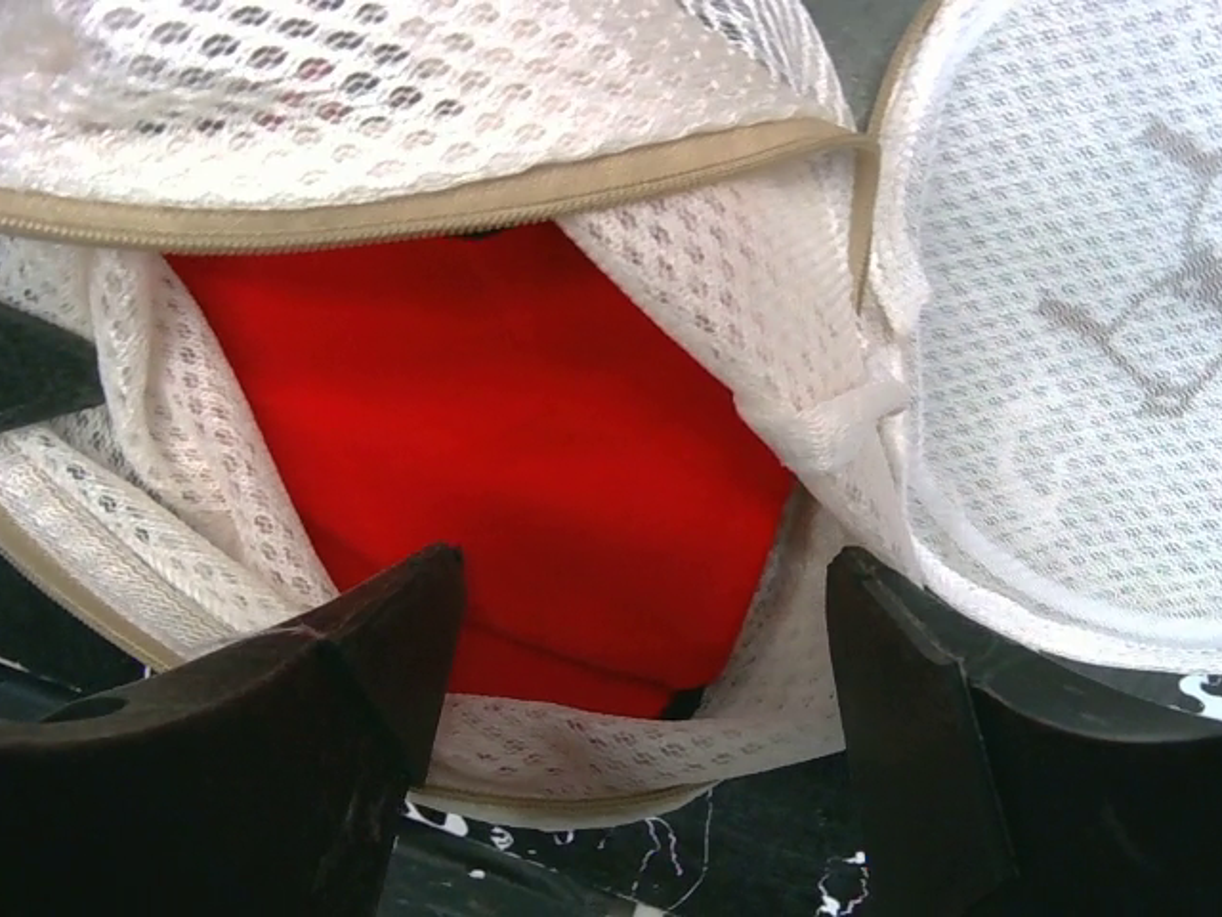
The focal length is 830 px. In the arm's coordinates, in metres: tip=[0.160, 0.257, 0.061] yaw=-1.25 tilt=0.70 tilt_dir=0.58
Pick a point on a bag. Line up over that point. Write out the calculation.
Bag: pixel (1077, 310)
Spot straight below the gripper: (644, 558)
Error right in the picture ≈ 0.082 m
Error up in the picture ≈ 0.045 m
Picture right, in the arm's axes = (cos(yaw), sin(yaw)) = (cos(-1.25), sin(-1.25)) = (0.315, -0.949)
Picture up, in the arm's axes = (-sin(yaw), cos(yaw)) = (0.949, 0.315)
Move = error right * picture right + error up * picture up = 0.082 * (0.315, -0.949) + 0.045 * (0.949, 0.315) = (0.069, -0.064) m
New position = tip + move = (0.160, 0.257) + (0.069, -0.064) = (0.229, 0.193) m
Distance to move = sqrt(0.069^2 + (-0.064)^2) = 0.094 m
Lined up already (within 0.02 m)? 0.094 >= 0.02, so no
